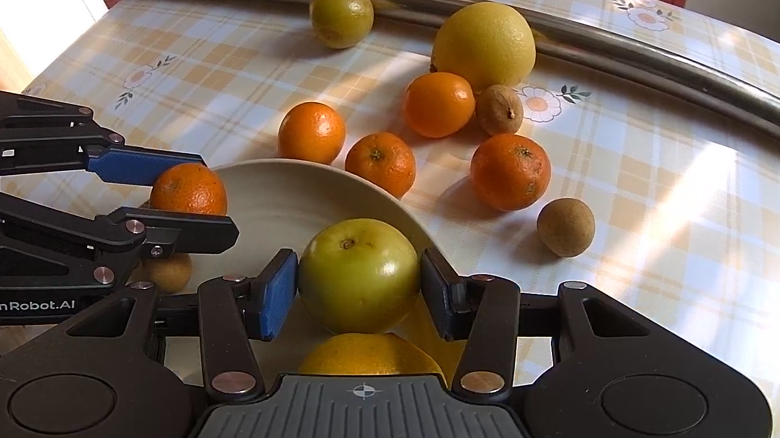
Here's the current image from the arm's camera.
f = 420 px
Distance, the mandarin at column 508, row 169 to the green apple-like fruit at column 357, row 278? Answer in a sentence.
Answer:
The Euclidean distance from the mandarin at column 508, row 169 to the green apple-like fruit at column 357, row 278 measures 0.094 meters.
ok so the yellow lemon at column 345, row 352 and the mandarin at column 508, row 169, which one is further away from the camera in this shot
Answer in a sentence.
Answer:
Measured from the camera, the farther of the yellow lemon at column 345, row 352 and the mandarin at column 508, row 169 is the mandarin.
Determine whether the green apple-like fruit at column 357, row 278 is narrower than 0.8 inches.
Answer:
No.
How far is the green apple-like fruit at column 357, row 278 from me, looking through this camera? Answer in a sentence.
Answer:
From the lens, the green apple-like fruit at column 357, row 278 is about 0.127 meters away.
